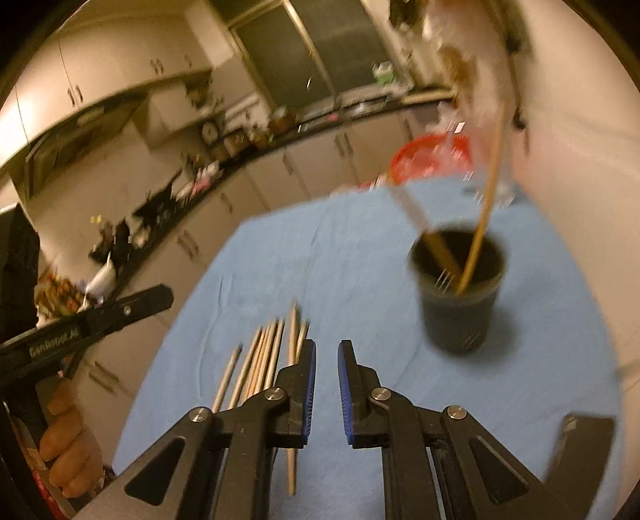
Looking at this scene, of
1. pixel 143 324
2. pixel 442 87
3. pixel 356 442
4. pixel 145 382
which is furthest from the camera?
pixel 442 87

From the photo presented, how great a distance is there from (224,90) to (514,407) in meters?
2.471

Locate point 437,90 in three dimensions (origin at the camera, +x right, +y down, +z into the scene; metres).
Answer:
(0.692, -1.179, 1.040)

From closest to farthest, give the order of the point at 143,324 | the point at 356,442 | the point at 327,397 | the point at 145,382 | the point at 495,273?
the point at 356,442
the point at 495,273
the point at 327,397
the point at 145,382
the point at 143,324

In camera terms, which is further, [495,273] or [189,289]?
[189,289]

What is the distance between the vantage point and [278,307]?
358 millimetres

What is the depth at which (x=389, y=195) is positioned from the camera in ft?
1.536

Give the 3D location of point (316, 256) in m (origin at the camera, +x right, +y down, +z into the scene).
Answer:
(-0.012, -0.044, 0.410)

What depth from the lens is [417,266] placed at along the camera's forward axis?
0.192 metres

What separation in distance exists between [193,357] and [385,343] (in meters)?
0.301

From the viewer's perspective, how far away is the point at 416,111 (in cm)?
101.8

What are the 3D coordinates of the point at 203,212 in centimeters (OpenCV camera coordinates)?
(-67.7, -39.8, 123.2)

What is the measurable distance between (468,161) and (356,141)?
83.1cm

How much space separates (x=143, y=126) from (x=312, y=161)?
1.325 metres

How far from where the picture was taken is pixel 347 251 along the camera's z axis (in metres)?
0.391

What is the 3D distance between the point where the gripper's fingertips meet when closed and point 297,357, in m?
0.162

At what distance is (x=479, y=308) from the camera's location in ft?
0.508

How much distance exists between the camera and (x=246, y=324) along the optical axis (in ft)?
1.173

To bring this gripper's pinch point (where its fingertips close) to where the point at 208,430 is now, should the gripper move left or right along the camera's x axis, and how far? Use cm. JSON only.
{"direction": "left", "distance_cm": 3.6}

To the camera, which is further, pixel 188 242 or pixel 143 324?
pixel 188 242

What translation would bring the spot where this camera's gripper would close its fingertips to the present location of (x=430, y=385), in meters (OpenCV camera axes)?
(0.098, 0.059, 0.071)

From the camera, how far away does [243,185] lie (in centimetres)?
154.1

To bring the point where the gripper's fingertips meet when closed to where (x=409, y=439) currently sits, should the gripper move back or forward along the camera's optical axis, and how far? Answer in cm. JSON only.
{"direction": "back", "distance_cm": 7.1}

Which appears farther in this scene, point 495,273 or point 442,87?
point 442,87

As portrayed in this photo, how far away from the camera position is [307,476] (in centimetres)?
17.6

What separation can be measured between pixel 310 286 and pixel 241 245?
0.938 feet

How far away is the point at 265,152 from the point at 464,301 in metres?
1.626
